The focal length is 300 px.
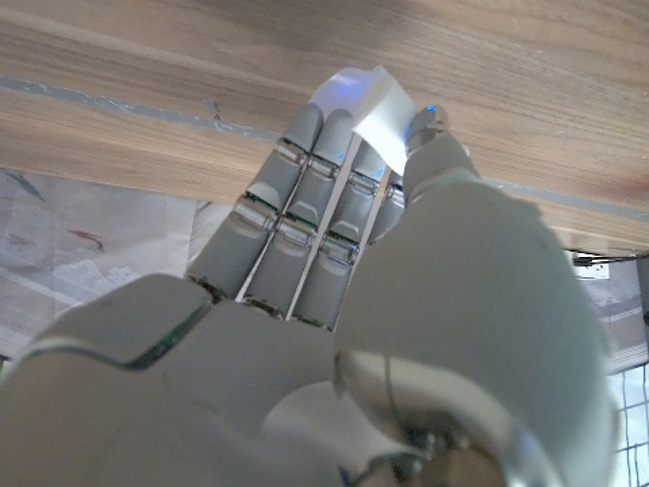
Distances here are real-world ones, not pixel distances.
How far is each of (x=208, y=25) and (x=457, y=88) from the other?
170mm

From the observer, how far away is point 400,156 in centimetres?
13.1

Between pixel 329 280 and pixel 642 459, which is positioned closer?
pixel 329 280

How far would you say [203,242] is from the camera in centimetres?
52.5

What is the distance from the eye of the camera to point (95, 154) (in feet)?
1.269

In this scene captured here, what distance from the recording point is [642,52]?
17.8cm

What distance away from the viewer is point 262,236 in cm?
10.8

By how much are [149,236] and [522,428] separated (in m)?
0.561

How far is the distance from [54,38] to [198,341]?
0.262m

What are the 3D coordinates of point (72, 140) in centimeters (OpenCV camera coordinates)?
(-29.1, -11.0, 35.2)

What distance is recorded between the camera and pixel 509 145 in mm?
282

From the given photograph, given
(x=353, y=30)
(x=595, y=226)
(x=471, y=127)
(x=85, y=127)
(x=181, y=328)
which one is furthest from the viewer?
(x=595, y=226)

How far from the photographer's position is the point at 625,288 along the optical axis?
73.2 cm

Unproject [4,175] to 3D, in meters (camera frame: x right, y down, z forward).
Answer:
(-0.491, -0.096, 0.468)

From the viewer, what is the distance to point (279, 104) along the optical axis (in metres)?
0.256

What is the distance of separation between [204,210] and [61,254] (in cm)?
21.8

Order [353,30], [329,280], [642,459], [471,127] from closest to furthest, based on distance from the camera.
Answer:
[329,280] → [353,30] → [471,127] → [642,459]

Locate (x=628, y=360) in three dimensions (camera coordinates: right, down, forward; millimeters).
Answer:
(719, 256, 701)

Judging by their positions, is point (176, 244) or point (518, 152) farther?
point (176, 244)

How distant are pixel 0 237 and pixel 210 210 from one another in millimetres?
297

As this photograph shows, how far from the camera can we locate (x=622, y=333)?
70.9 centimetres

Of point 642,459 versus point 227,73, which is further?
point 642,459

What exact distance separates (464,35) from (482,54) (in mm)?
20
